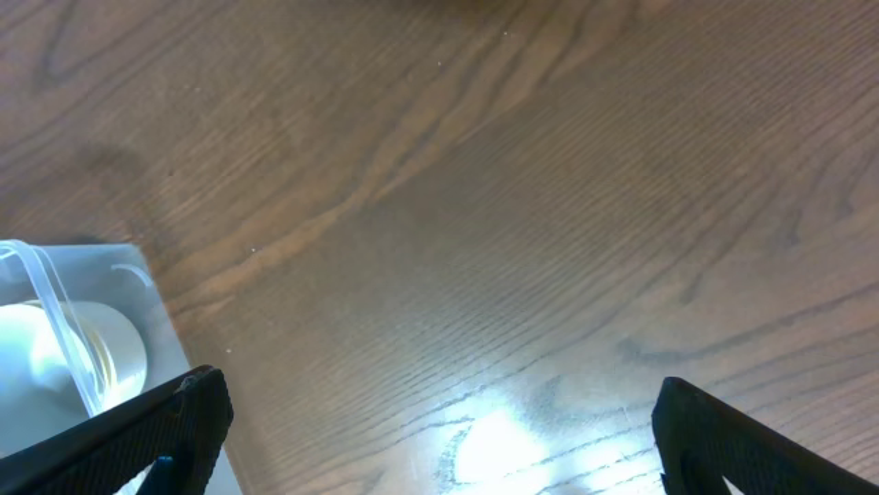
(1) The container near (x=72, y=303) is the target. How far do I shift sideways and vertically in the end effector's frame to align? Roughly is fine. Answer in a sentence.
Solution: It's 0.23 m to the left and 0.08 m down in the gripper's frame.
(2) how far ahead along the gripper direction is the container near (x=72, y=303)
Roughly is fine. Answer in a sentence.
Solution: The container is 0.16 m ahead.
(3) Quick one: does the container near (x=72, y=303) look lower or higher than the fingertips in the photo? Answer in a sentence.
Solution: The container near (x=72, y=303) is higher in the photo.
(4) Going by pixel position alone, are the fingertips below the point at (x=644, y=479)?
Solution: No.
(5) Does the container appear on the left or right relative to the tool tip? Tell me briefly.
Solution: Left!
